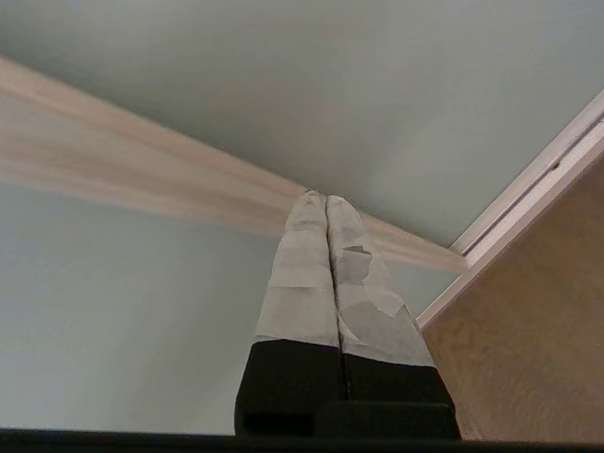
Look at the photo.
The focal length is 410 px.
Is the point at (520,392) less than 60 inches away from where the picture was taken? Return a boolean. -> true
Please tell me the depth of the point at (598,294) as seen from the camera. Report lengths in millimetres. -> Around 668 millimetres.
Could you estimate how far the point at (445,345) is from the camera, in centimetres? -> Somewhere near 76.2 centimetres.
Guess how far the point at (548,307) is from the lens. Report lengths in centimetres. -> It's about 69.8 centimetres away.
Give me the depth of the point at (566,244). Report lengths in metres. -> The depth is 0.703 metres.
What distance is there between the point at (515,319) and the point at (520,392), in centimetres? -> Somewhere around 12.3 centimetres.
